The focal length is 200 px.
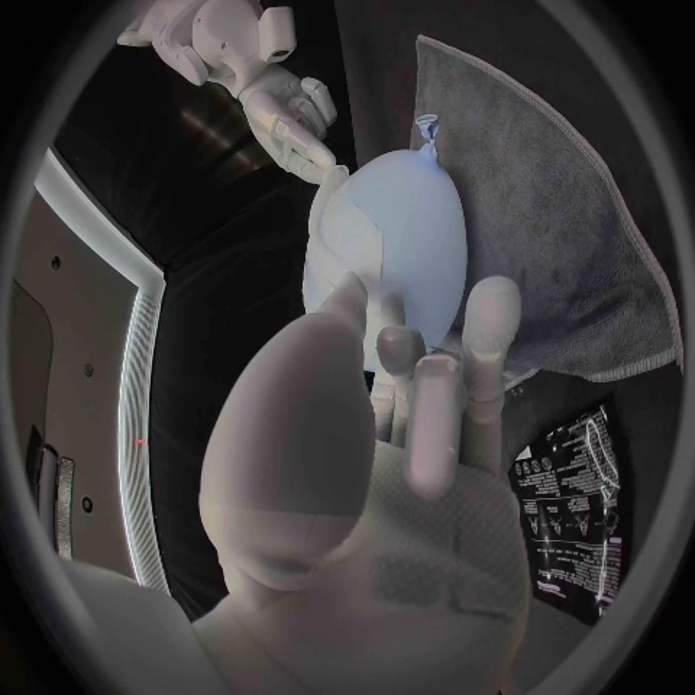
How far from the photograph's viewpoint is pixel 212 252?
3.139 ft

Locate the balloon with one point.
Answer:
(420, 233)

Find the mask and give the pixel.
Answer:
(343,254)

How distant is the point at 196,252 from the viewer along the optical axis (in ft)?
3.192
